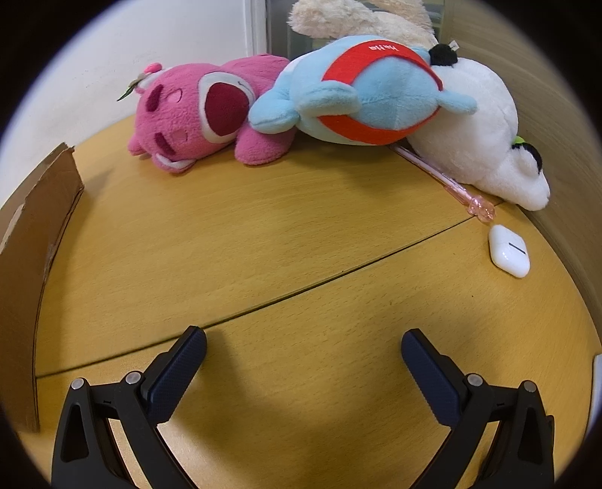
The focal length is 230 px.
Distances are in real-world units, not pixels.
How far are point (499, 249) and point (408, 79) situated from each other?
0.146 metres

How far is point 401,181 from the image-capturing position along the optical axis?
201 mm

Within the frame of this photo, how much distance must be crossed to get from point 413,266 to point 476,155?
132 millimetres

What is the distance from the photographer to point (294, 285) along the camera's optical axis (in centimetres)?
13.3

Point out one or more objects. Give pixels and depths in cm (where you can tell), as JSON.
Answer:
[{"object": "pink plush bear", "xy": [196, 113], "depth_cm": 16.1}, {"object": "pink pen", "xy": [448, 181], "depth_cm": 19.4}, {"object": "wooden desk", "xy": [263, 233], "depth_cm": 15.7}, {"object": "white earbud case", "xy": [509, 250]}, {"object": "red band", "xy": [383, 136]}, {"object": "white plush", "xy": [485, 128]}]

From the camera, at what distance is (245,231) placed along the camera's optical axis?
158mm

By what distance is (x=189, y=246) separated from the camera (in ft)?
0.494

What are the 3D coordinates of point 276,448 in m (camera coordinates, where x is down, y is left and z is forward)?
(0.088, 0.012, 0.080)

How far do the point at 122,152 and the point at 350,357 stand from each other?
44.6 cm

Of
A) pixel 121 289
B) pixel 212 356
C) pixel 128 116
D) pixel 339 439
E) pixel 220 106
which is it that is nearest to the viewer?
pixel 339 439

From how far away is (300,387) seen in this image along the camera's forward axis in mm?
99

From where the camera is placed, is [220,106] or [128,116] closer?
[220,106]

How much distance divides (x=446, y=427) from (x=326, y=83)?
0.199 meters

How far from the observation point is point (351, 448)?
0.080m

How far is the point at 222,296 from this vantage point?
0.128 meters

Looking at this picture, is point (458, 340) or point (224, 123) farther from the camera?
point (224, 123)

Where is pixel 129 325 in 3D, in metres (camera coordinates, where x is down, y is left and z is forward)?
(0.042, 0.110, 0.113)

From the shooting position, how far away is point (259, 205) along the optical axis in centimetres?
17.6
